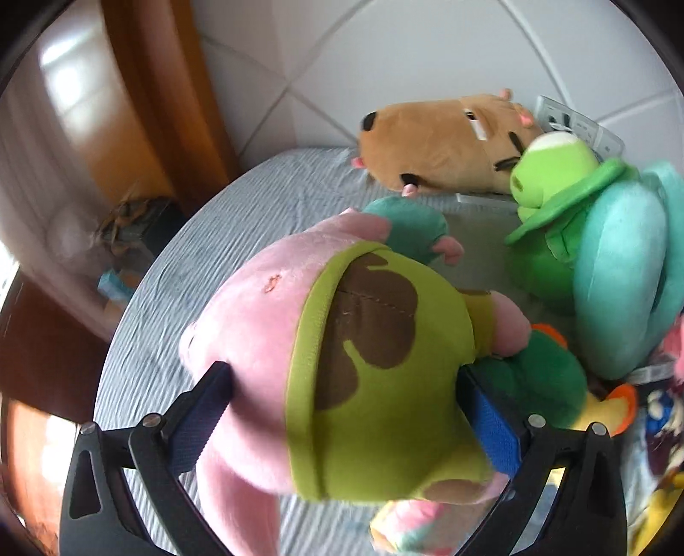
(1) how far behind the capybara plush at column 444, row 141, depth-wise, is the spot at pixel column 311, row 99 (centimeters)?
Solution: 13.0 centimetres.
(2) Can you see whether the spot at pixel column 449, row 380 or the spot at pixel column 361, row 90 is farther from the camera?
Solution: The spot at pixel column 361, row 90.
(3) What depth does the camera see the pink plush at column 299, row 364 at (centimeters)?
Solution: 8.1 centimetres.
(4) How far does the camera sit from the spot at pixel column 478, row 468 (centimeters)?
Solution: 7.9 centimetres.
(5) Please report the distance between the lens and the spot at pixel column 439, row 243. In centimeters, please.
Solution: 21.5 centimetres.
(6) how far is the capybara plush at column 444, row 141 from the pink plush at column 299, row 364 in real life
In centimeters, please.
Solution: 30.6 centimetres.
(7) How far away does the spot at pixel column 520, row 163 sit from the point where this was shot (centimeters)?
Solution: 22.1 centimetres.
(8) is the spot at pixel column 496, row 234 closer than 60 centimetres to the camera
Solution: Yes.
